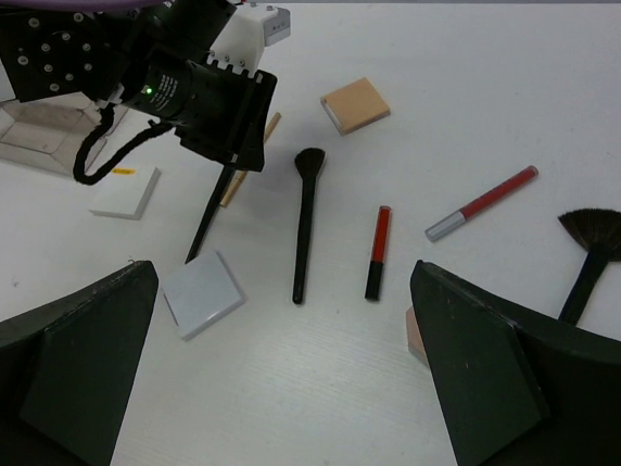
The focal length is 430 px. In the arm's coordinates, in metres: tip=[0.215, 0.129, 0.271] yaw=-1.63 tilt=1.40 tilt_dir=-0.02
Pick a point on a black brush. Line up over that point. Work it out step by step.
Black brush: pixel (602, 233)
Spot straight below the gripper: (362, 389)
Error right in the image ≈ 0.229 m
Error up in the image ≈ 0.122 m
Image right, in the arm's axes = (cos(yaw), sin(yaw)) = (cos(-1.63), sin(-1.63)) = (-0.059, -0.998)
Image up, in the arm's axes = (-sin(yaw), cos(yaw)) = (0.998, -0.059)
Move = error right * image right + error up * image up = 0.229 * (-0.059, -0.998) + 0.122 * (0.998, -0.059) = (0.108, -0.236) m
New position = tip + move = (0.215, 0.129) + (0.108, -0.236) = (0.323, -0.107) m
Distance to move = sqrt(0.108^2 + (-0.236)^2) = 0.260 m
Already lined up (within 0.02 m)? 0.260 >= 0.02, so no
